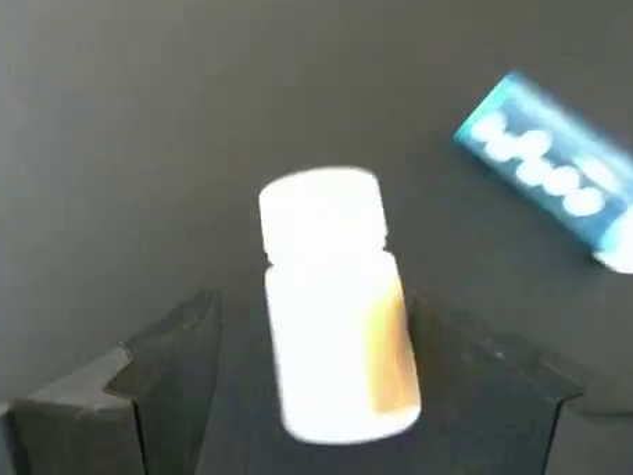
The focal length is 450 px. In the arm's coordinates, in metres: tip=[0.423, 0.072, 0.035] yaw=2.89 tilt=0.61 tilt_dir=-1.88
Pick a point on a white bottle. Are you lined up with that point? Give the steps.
White bottle: at (335, 300)
Where the gripper would land if it went straight down: (317, 307)
Error right in the picture ~ 0.003 m
Error up in the picture ~ 0.001 m
Picture right, in the arm's axes = (cos(yaw), sin(yaw)) = (cos(2.89), sin(2.89)) = (-0.969, 0.249)
Picture up, in the arm's axes = (-sin(yaw), cos(yaw)) = (-0.249, -0.969)
Move = error right * picture right + error up * picture up = 0.003 * (-0.969, 0.249) + 0.001 * (-0.249, -0.969) = (-0.003, 0.000) m
New position = tip + move = (0.423, 0.072) + (-0.003, 0.000) = (0.420, 0.072) m
Length of the move = sqrt((-0.003)**2 + 0.000**2) = 0.003 m
Lined up (within 0.02 m)? 0.003 < 0.02, so yes
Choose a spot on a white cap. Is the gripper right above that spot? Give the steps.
White cap: at (322, 215)
Where the gripper would land if it went straight down: (317, 307)
Error right in the picture ~ 0.001 m
Error up in the picture ~ 0.022 m
Picture right, in the arm's axes = (cos(yaw), sin(yaw)) = (cos(2.89), sin(2.89)) = (-0.969, 0.249)
Picture up, in the arm's axes = (-sin(yaw), cos(yaw)) = (-0.249, -0.969)
Move = error right * picture right + error up * picture up = 0.001 * (-0.969, 0.249) + 0.022 * (-0.249, -0.969) = (-0.006, -0.021) m
New position = tip + move = (0.423, 0.072) + (-0.006, -0.021) = (0.417, 0.051) m
Length of the move = sqrt((-0.006)**2 + (-0.021)**2) = 0.022 m
Lined up (within 0.02 m)? 0.022 >= 0.02, so no
